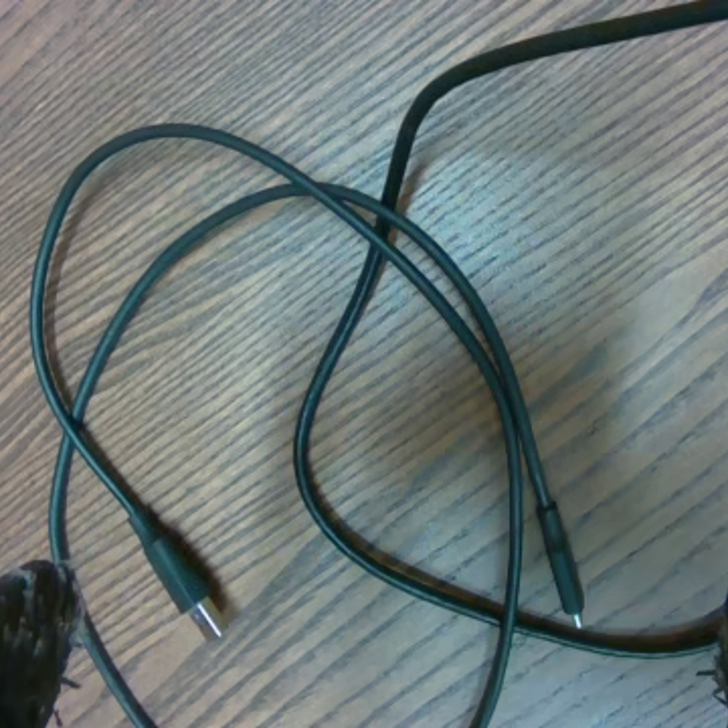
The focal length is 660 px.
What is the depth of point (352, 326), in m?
0.21
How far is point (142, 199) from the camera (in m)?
0.22
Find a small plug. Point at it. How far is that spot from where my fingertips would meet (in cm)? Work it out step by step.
Where the fingertips would meet: at (405, 601), depth: about 9.5 cm
Small plug: at (172, 563), depth: about 21.7 cm
Ahead = object depth - fingertip depth = 21.7 - 9.5 = 12.2 cm
Right of the fingertips: about -7.7 cm
Down from the fingertips: about 3.2 cm
Straight-line distance = sqrt(ahead^2 + right^2 + down^2) = sqrt(12.2^2 + (-7.7)^2 + 3.2^2) = 14.8 cm
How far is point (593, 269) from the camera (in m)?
0.20
